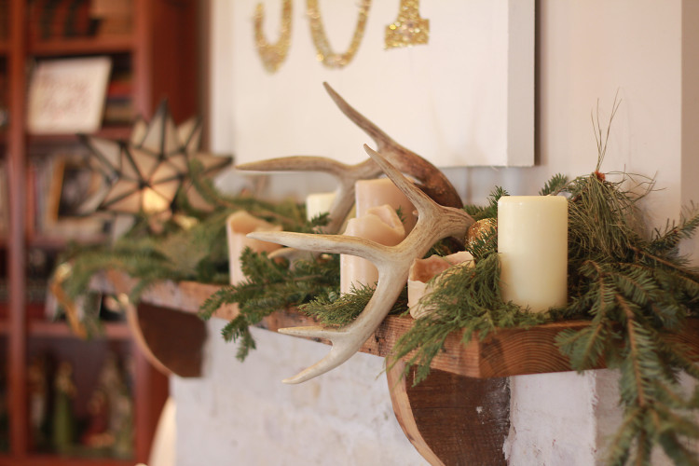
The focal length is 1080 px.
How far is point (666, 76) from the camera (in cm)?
150.7
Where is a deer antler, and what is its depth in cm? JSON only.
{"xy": [382, 259], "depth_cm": 145.9}
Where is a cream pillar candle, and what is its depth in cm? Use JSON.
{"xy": [533, 250], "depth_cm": 143.2}
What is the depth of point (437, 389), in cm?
160.7
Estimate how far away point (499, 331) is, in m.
1.35
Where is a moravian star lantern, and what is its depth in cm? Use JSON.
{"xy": [152, 165], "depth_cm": 230.3}
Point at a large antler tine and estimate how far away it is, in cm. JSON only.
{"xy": [324, 242], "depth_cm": 142.8}
